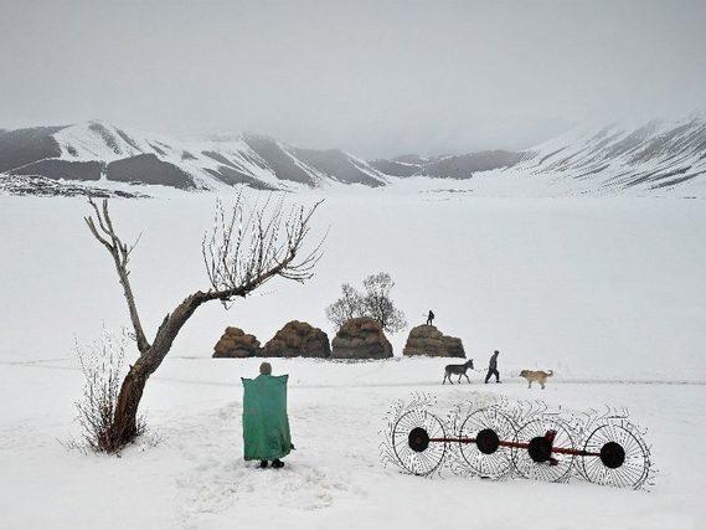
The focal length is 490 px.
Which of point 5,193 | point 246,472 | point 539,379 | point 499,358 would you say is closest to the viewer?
point 246,472

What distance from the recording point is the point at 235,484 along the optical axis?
8.09 m

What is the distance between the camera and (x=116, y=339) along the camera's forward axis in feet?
99.8

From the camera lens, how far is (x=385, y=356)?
2691cm

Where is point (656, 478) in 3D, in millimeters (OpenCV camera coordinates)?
(5828, 4097, 9565)

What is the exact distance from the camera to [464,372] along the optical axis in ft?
64.3

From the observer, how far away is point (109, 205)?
69.8 meters

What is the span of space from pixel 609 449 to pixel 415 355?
1818 cm

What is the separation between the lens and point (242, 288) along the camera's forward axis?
10015 millimetres

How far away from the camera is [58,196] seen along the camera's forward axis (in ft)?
235

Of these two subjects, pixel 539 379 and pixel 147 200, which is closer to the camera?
pixel 539 379

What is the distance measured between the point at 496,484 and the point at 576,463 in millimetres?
1534

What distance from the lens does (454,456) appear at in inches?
398

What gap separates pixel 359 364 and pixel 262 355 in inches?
257

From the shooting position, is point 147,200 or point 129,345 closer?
point 129,345

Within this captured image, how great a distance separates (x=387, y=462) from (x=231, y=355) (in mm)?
19490

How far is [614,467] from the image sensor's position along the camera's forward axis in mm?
8414

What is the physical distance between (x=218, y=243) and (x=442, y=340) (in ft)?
105

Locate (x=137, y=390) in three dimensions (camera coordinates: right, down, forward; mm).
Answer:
(-4457, 2589, 9974)

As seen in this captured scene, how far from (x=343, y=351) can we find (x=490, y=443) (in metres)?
18.6

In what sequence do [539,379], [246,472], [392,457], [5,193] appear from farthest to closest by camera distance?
[5,193], [539,379], [392,457], [246,472]

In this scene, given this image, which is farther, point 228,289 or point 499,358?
point 499,358

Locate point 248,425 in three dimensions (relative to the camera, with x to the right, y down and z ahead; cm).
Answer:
(-186, 286, 867)
